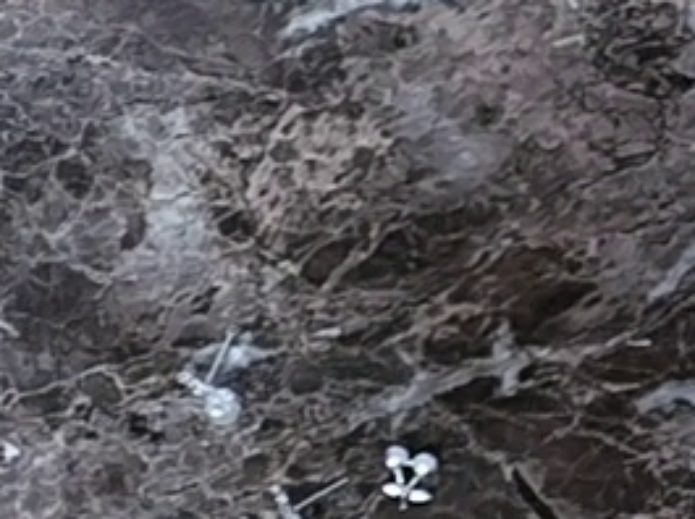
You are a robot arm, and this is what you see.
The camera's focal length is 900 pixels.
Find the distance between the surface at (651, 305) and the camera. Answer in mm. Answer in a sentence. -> Seen from the camera, the surface at (651, 305) lies at a depth of 156 millimetres.
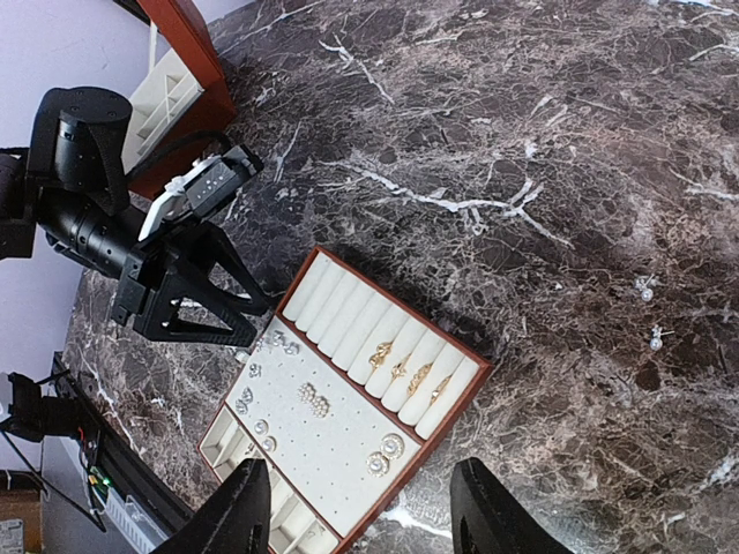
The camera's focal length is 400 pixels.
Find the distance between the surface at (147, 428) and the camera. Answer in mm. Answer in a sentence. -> Seen from the camera, the surface at (147, 428) lies at a depth of 393 millimetres.
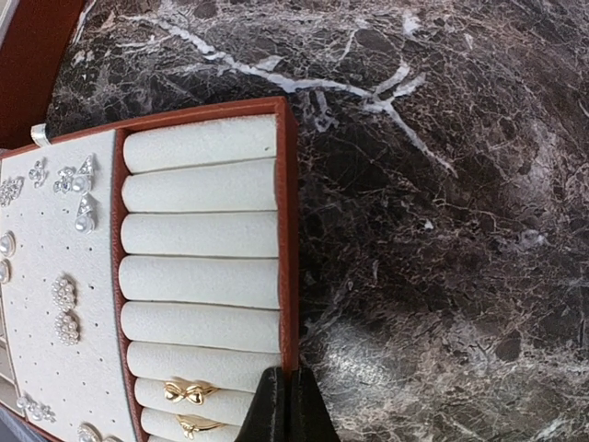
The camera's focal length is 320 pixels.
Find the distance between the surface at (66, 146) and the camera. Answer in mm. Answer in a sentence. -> Seen from the camera, the surface at (66, 146) lies at a depth of 103 millimetres.
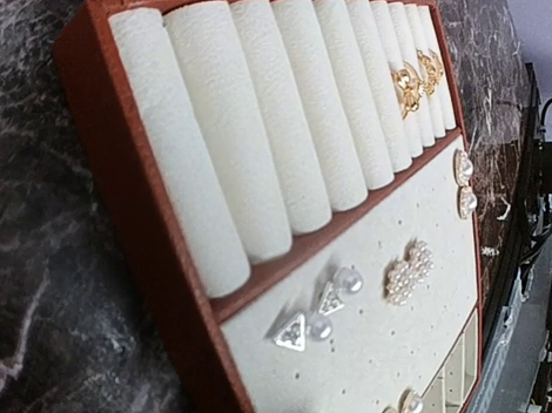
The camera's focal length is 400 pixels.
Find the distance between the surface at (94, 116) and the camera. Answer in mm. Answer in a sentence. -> Seen from the camera, the surface at (94, 116) lies at a depth of 67 millimetres.
